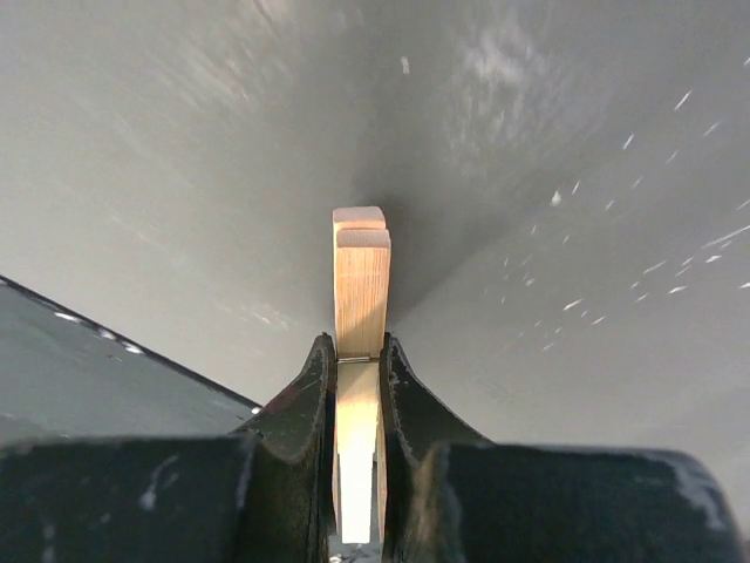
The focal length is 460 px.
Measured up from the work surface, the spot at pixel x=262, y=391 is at 0.0 cm.
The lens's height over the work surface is 11.5 cm.
